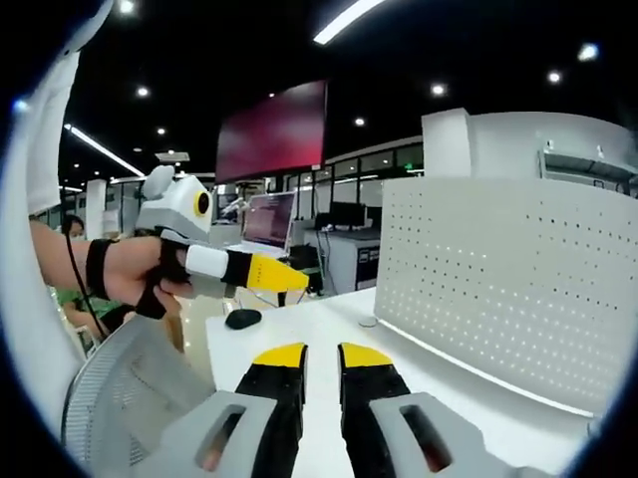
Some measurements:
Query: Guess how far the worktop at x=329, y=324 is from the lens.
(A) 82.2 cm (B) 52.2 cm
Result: B
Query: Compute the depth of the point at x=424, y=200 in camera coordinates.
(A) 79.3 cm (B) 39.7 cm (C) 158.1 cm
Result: B
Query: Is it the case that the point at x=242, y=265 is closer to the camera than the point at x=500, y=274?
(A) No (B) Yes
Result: B
